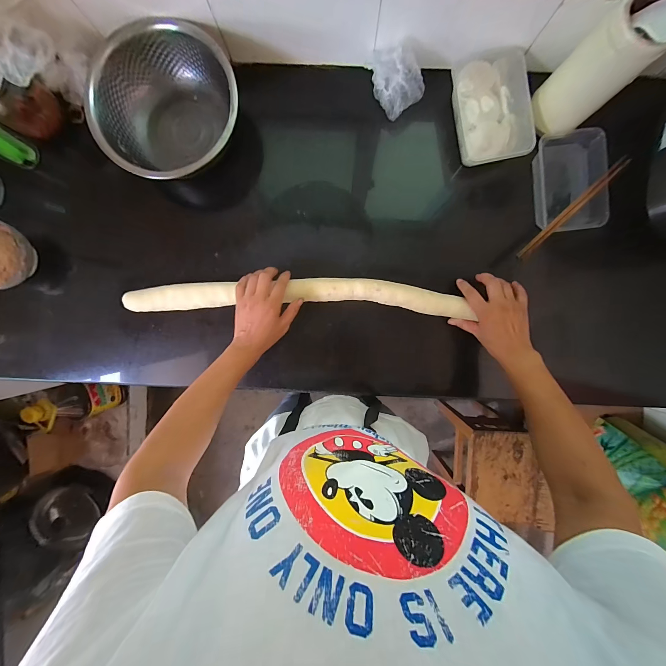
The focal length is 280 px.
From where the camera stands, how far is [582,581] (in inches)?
8.38

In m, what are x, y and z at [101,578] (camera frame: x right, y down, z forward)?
(-0.155, 0.164, 0.189)

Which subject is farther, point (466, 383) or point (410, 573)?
point (466, 383)

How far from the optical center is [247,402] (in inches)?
51.78

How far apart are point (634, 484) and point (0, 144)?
58.03 inches

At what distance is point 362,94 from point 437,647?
0.734 meters

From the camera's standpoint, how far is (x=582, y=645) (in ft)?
0.510

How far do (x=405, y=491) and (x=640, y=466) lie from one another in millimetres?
859

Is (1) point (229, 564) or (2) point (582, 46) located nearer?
(1) point (229, 564)

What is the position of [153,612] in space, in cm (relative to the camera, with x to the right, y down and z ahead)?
(-10.0, 15.6, 15.7)

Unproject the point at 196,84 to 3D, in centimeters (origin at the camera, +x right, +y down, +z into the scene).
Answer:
(-23.9, -43.4, 49.2)

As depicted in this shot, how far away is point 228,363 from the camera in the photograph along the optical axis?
0.411 metres

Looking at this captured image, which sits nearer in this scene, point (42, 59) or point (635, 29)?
point (635, 29)

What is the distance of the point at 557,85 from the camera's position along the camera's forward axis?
0.430 meters

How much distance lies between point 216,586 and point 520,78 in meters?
0.724

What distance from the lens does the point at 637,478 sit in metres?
0.689

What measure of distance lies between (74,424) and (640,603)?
5.203ft

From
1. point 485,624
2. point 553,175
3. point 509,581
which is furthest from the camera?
point 553,175

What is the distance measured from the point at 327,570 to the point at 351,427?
7.51 inches

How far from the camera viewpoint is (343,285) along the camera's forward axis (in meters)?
0.483

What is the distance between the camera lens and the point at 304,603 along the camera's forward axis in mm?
162

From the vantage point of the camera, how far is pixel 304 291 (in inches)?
19.06

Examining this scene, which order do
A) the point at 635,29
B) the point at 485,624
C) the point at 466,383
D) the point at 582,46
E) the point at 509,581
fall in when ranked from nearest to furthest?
the point at 485,624, the point at 509,581, the point at 635,29, the point at 582,46, the point at 466,383
